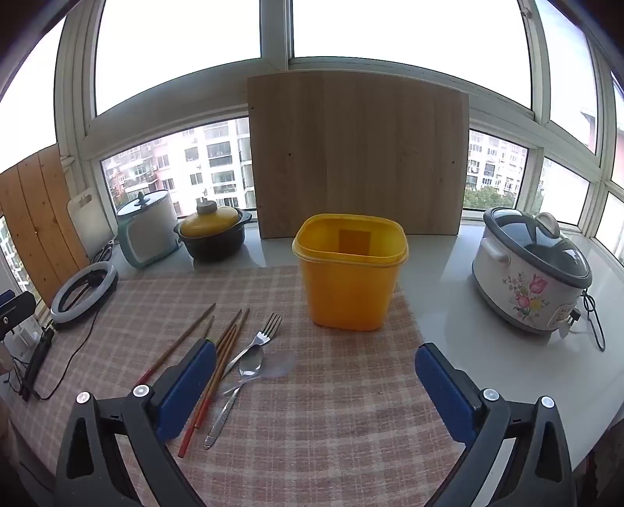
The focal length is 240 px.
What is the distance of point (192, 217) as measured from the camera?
0.500 meters

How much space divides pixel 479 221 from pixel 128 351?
1026 millimetres

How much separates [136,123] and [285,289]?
2.071 feet

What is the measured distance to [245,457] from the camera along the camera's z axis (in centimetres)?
20.5

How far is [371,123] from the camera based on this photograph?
1.511ft

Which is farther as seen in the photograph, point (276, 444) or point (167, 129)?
point (167, 129)

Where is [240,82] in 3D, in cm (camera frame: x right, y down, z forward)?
(-17.4, -44.6, 41.7)

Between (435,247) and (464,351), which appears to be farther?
(435,247)

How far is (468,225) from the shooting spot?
0.658 meters

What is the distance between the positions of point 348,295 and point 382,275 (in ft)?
0.180

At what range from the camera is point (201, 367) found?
0.088 metres

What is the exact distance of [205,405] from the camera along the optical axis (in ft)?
0.828

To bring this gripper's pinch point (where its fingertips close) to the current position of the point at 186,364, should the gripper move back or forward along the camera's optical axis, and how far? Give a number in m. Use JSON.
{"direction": "back", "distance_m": 0.049}

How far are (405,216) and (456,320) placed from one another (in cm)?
31.5

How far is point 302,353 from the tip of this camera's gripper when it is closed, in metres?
0.216

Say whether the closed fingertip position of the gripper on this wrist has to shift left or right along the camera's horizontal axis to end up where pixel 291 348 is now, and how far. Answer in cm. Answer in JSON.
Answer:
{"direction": "left", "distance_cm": 3.5}

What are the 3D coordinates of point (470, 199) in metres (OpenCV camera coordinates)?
(0.546, -0.252, 0.681)

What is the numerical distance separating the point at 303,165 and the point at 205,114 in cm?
29.7

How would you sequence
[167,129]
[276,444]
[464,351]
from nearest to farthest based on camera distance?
[276,444] → [464,351] → [167,129]

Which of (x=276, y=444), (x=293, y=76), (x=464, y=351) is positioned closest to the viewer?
(x=276, y=444)

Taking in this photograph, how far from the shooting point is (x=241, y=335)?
0.355 m

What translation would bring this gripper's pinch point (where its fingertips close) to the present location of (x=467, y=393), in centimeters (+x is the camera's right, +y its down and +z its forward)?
(5.2, 0.6, -6.6)

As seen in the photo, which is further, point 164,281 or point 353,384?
point 164,281

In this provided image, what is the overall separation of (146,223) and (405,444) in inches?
25.99

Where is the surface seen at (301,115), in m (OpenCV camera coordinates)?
(-0.028, -0.346, 0.451)

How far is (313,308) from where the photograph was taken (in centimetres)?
34.8

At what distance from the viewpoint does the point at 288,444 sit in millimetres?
222
